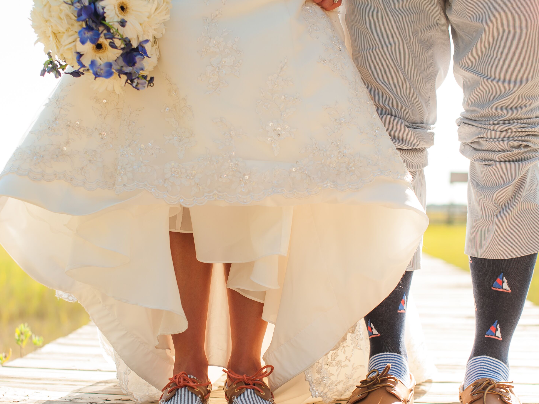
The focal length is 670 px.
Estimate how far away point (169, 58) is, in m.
1.079
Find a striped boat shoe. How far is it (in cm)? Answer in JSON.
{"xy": [251, 403], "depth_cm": 105.7}
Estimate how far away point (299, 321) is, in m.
1.136
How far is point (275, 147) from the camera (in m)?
1.062
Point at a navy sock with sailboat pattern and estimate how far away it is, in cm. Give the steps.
Position in the image: (496, 313)
Endpoints: (483, 376), (507, 260)
Size in the image = sqrt((507 - 483)^2 + (376 - 260)^2) = 118 px
Physical size ≈ 20.4 cm
Depth = focal length * physical size / size in the image = 670 * 20.4 / 118 = 115.8 cm
